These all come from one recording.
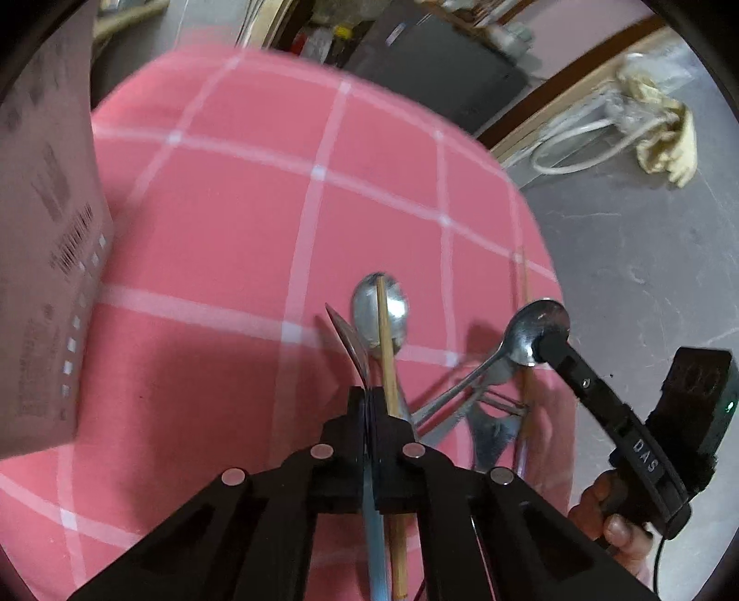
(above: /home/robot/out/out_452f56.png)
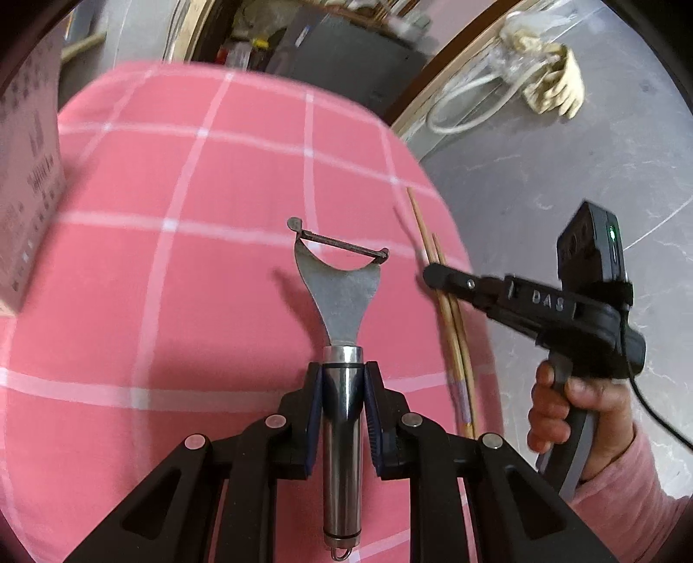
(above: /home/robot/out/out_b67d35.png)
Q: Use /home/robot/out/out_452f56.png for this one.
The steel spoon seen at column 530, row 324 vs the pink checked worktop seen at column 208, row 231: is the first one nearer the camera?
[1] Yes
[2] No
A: [2] No
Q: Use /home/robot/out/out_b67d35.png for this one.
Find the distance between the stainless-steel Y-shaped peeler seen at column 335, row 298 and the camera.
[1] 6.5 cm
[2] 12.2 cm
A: [2] 12.2 cm
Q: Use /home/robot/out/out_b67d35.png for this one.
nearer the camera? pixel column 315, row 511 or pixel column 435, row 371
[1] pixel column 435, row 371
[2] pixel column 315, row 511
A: [2] pixel column 315, row 511
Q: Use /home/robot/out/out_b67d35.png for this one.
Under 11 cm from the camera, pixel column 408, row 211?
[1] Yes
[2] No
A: [2] No
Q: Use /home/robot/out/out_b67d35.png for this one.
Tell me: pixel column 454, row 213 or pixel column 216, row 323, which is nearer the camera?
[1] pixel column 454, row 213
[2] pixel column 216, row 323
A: [2] pixel column 216, row 323
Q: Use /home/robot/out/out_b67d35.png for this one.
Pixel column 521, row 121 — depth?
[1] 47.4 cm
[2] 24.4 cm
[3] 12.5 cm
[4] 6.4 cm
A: [1] 47.4 cm
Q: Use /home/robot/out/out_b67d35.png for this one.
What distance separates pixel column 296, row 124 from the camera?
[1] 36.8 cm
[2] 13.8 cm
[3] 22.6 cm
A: [3] 22.6 cm
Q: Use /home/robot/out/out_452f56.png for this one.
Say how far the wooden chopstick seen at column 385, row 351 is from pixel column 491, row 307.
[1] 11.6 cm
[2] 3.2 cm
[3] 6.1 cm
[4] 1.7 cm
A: [1] 11.6 cm
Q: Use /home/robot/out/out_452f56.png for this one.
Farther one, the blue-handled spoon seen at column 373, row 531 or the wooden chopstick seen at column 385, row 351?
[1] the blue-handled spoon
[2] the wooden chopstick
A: [2] the wooden chopstick
